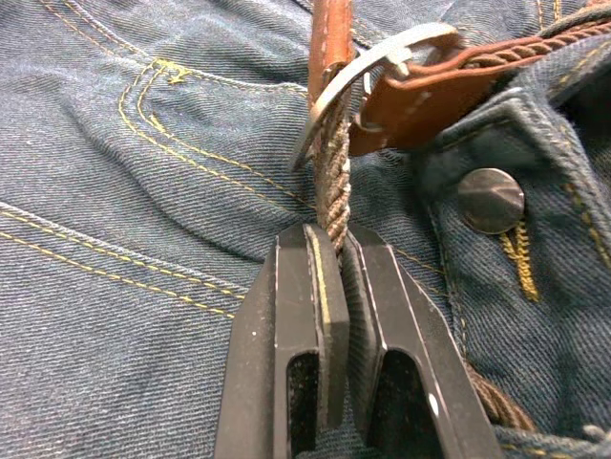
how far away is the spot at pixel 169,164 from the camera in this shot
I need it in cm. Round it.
12
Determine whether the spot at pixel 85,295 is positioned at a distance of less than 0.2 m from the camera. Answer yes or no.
yes
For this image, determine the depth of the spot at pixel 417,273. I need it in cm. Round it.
10
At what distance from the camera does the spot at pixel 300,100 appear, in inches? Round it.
5
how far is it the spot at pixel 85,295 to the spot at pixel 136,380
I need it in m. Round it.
0.03
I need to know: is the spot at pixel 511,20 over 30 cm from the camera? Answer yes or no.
no
